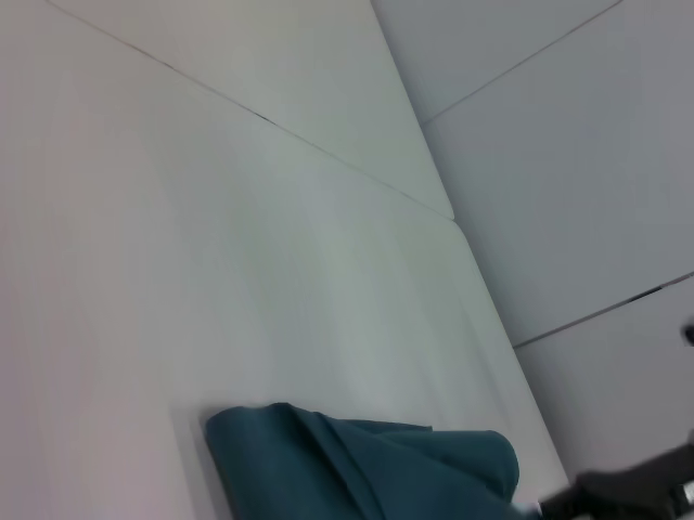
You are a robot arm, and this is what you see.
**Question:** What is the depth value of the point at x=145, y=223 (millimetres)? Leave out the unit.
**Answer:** 390

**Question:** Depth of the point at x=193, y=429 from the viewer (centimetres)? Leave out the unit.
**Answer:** 34.7

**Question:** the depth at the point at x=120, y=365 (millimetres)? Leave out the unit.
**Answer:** 327

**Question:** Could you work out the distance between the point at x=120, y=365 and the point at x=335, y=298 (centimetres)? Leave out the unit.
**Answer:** 24.3

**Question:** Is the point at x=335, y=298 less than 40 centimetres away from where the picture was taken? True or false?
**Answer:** false

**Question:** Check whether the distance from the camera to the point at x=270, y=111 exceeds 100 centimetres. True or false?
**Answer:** false

